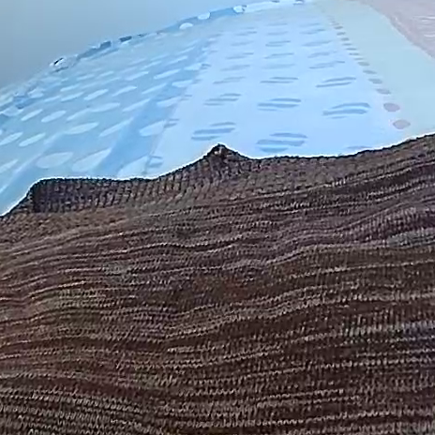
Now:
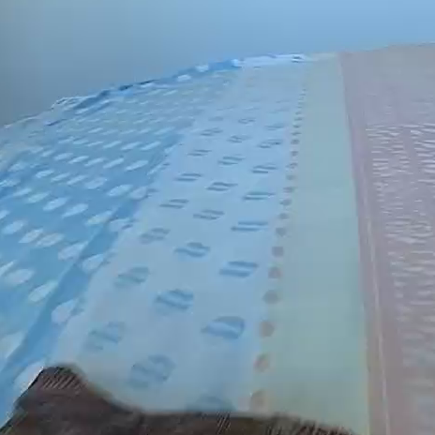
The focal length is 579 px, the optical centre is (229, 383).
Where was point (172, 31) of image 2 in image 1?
[156, 3]
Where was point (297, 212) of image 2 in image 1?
[374, 53]
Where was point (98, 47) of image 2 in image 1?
[83, 23]
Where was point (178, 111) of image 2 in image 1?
[199, 33]
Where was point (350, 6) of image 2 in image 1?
out of view
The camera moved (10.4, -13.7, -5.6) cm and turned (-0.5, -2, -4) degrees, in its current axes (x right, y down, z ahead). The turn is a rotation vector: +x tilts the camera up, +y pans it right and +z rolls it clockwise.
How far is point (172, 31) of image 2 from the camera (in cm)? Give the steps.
In image 1: (156, 3)
Lens distortion: too large to triangulate
Depth ~ 185.3 cm
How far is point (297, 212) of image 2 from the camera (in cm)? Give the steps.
In image 1: (374, 53)
Lens distortion: too large to triangulate
Depth ~ 49.3 cm
